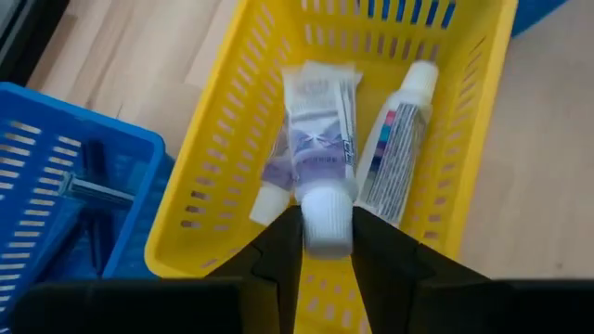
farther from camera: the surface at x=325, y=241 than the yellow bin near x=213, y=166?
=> no
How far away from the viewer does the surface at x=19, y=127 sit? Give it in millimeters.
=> 170
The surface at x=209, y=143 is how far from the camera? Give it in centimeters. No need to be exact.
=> 14
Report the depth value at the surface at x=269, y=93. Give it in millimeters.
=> 170
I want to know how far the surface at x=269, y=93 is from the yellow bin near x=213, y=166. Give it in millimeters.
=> 55
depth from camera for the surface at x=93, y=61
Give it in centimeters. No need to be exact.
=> 22
